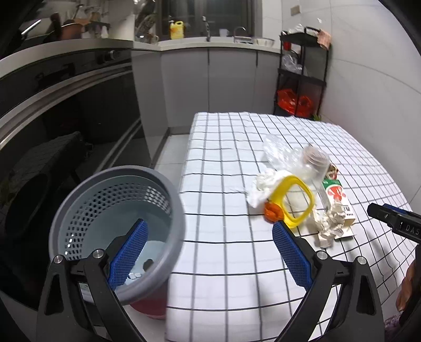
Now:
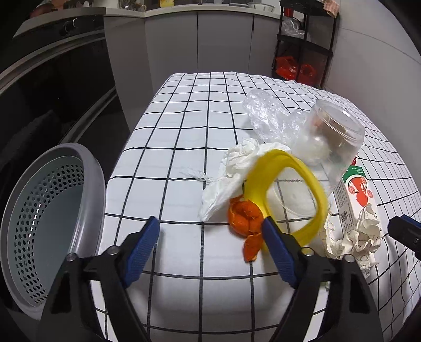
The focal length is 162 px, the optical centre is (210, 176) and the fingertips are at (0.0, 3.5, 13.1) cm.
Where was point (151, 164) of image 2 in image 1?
[209, 184]
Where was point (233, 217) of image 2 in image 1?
[267, 211]
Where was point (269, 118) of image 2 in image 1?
[278, 154]
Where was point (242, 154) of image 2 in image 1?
[266, 177]
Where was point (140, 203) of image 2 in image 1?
[209, 206]
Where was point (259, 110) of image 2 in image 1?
[272, 150]
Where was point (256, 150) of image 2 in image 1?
[273, 174]
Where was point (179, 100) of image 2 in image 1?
[212, 138]
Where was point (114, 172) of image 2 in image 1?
[183, 188]
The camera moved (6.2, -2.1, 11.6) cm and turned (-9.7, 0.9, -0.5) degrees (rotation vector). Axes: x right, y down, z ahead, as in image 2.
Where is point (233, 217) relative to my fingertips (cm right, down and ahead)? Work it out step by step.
Match in image 1: (267, 211)
Lens distortion: too large to triangulate
Depth by eye ≈ 12.6 cm
Right of the camera = (x − centre x) × depth / focal length = (233 − 210) × 12.6 / 162 = 1.8 cm
Down from the camera = (y − centre y) × depth / focal length = (217 − 176) × 12.6 / 162 = 3.2 cm
Offset = (right, down, depth) − fingertips = (1.8, 3.2, 12.6) − (0.0, 3.5, 13.1) = (1.8, -0.3, -0.5) cm
Between the fingers? yes
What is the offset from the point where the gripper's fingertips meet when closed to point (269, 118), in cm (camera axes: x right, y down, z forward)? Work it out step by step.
Match in image 1: (278, 154)
Lens distortion: small
With the camera's turn undone = (278, 154) rotated by (9.7, -0.9, 0.5) degrees = (278, 126)
Parallax in x = 278 − 269 = 9 px, too small to triangulate
Depth by eye ≈ 18.7 cm
Right of the camera ≈ 7.5 cm
Down from the camera ≈ -7.3 cm
Offset = (right, down, depth) − fingertips = (7.5, -7.3, 18.7) − (0.0, 3.5, 13.1) = (7.5, -10.8, 5.6) cm
Between the fingers? no
